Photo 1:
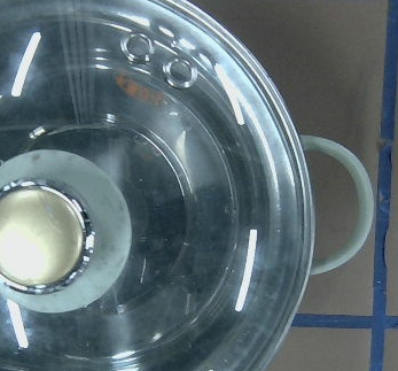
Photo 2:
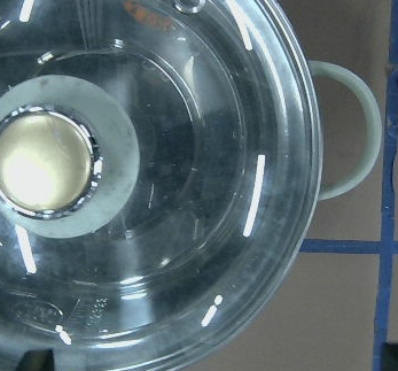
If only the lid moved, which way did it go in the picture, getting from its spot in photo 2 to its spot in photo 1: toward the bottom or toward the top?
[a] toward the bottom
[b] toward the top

[a]

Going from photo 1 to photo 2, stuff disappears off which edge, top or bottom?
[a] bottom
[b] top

[b]

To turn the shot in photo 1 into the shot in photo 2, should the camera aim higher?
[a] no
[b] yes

[a]

